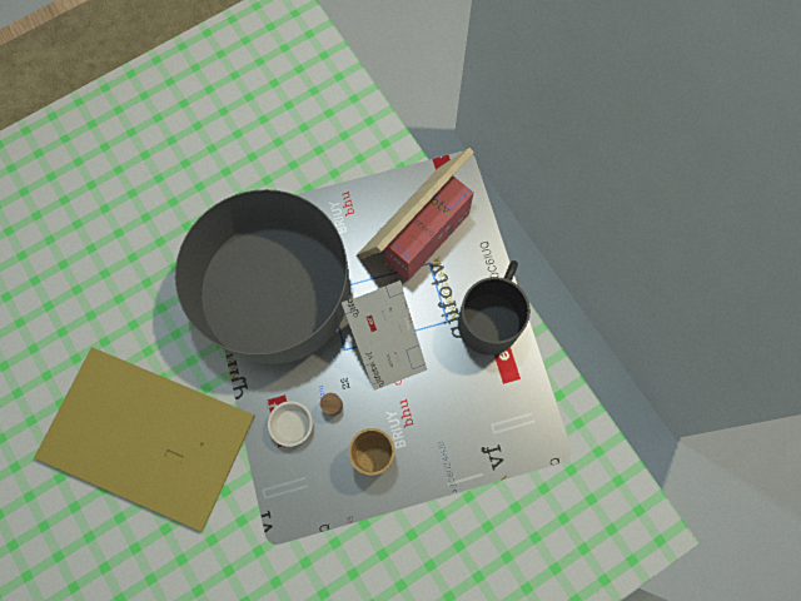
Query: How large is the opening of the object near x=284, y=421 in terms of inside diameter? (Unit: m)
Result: Roughly 0.045 metres.
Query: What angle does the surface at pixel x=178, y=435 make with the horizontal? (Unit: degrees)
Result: Roughly 0°.
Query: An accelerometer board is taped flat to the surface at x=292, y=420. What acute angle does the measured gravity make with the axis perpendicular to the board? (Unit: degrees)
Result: Roughly 0°.
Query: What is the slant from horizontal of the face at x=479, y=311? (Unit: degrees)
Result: Roughly 0°.
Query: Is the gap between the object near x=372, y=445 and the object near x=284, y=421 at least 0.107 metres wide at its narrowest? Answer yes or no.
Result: No.
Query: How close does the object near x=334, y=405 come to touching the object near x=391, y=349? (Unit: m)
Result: Roughly 0.039 metres.
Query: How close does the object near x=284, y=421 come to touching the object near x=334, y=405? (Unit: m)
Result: Roughly 0.014 metres.
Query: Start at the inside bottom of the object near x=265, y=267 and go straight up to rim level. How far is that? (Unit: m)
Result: Roughly 0.086 metres.
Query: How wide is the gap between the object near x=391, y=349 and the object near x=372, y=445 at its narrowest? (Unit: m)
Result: Roughly 0.050 metres.
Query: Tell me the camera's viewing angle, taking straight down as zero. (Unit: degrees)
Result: Roughly 15°.
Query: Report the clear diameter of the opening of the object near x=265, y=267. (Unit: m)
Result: Roughly 0.186 metres.
